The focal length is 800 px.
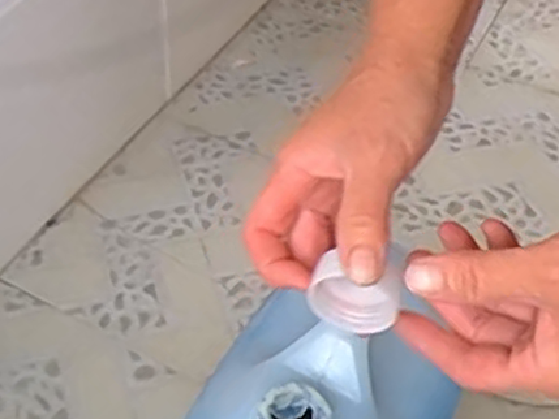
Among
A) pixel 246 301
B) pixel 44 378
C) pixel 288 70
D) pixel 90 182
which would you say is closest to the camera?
pixel 44 378

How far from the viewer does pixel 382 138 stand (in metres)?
0.355

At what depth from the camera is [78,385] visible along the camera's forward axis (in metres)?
0.710

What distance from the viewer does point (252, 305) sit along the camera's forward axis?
79.4 cm

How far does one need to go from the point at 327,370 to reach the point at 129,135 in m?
0.571

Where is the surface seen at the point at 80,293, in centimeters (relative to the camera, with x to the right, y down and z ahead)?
(-19.7, 8.3, 78.2)

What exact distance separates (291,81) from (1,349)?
517mm

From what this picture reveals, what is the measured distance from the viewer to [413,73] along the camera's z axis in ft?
1.207

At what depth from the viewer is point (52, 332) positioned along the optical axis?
0.747 metres

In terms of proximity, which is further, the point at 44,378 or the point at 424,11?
the point at 44,378

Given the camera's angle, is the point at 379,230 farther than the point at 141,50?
No

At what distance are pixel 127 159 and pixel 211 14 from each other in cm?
25.3

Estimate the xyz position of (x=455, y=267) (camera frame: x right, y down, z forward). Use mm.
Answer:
(70, 23, 331)

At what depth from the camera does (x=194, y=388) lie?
720 mm

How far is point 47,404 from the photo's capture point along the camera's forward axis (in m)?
0.697

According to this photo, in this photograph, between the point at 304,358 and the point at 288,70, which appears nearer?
the point at 304,358

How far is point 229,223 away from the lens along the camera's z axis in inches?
33.31

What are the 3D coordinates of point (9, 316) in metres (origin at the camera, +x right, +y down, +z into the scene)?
(-0.260, 0.104, 0.758)

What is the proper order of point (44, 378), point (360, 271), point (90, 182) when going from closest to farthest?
point (360, 271) < point (44, 378) < point (90, 182)

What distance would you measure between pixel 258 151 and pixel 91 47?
0.771 feet

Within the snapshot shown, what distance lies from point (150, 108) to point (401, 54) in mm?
639

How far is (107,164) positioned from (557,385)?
0.673 metres

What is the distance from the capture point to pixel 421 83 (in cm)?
36.8
